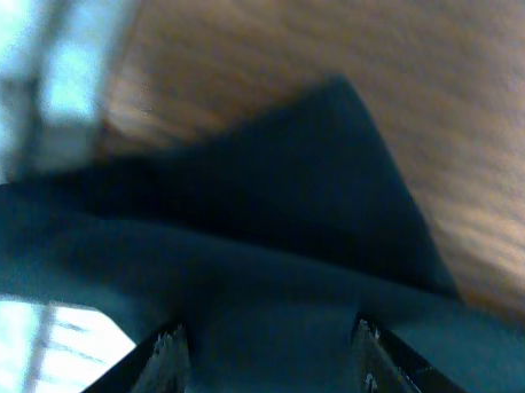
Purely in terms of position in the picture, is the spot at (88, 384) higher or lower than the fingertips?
lower
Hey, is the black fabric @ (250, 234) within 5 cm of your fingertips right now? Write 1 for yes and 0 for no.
1
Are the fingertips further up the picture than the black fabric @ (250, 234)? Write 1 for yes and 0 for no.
0
